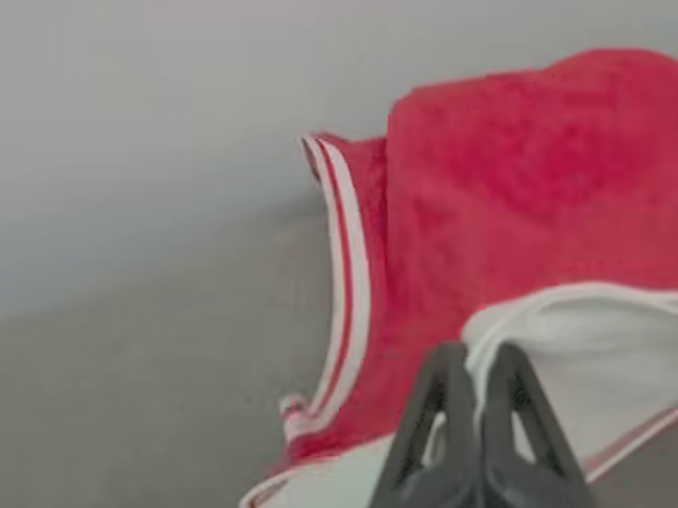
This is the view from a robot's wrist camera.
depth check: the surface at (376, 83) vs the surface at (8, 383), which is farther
the surface at (376, 83)
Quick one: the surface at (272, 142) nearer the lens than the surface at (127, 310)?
no
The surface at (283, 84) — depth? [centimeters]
approximately 42.6 centimetres
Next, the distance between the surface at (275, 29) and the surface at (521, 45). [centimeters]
approximately 13.7 centimetres
